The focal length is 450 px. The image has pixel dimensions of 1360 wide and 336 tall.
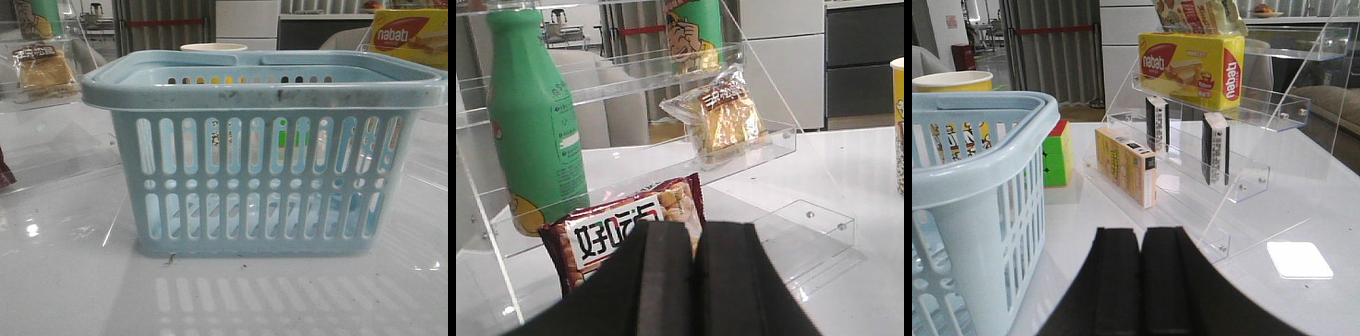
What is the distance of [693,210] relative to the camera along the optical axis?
0.402 metres

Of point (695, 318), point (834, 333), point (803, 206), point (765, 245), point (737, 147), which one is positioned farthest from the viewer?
point (803, 206)

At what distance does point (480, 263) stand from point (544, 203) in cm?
24.1

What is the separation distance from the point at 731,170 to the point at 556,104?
20.5 cm

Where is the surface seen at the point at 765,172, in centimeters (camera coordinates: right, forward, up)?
(14.2, 75.1, -0.7)

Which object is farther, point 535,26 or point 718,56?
point 718,56

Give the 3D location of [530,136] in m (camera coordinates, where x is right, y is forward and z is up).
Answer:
(-0.116, 0.356, 0.025)

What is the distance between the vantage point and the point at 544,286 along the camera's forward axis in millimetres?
500

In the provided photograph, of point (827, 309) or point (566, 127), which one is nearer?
point (566, 127)

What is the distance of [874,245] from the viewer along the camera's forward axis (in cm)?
50.6

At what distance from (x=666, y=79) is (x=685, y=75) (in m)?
0.026

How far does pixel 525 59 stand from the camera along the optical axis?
348 millimetres

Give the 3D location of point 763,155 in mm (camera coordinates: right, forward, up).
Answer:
(94, 509, 14)

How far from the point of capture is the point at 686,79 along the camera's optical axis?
0.506 meters

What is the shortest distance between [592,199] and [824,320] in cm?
22.9

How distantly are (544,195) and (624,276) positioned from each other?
0.980 feet

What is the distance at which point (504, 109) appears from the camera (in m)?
0.350

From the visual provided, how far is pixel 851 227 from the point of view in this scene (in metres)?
0.538

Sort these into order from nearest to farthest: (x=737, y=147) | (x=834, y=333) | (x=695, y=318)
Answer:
1. (x=695, y=318)
2. (x=834, y=333)
3. (x=737, y=147)

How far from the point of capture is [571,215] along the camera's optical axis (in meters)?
0.352

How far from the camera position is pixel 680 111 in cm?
48.6

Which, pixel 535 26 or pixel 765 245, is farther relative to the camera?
pixel 765 245

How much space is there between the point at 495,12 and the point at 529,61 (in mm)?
41
